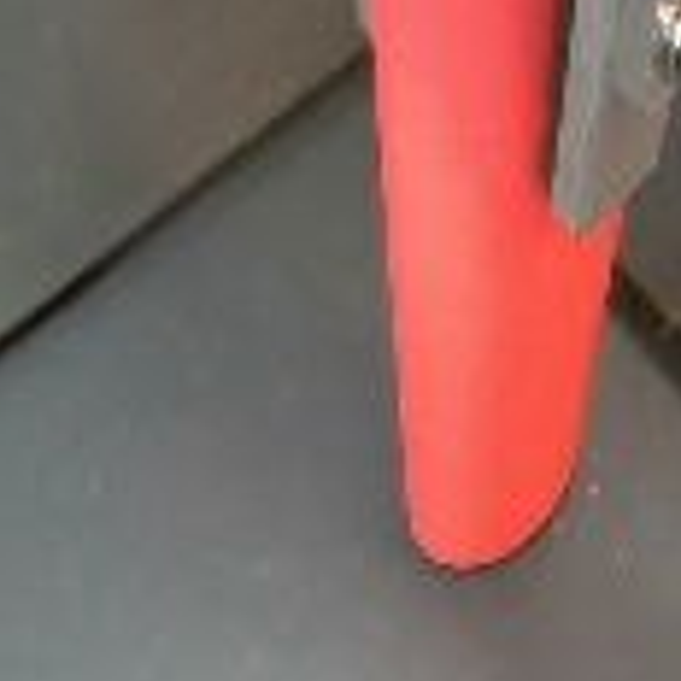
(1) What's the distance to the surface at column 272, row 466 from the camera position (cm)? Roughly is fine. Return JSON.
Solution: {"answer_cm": 26}
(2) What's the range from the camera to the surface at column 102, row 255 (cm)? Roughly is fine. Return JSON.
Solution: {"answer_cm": 28}
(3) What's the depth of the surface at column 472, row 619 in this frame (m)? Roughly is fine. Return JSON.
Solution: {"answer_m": 0.24}
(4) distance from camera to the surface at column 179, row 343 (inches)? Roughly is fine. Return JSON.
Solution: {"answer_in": 11}
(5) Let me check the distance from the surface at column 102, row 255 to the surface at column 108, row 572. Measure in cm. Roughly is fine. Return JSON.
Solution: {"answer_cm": 7}
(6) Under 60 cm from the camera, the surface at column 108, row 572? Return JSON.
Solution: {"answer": true}
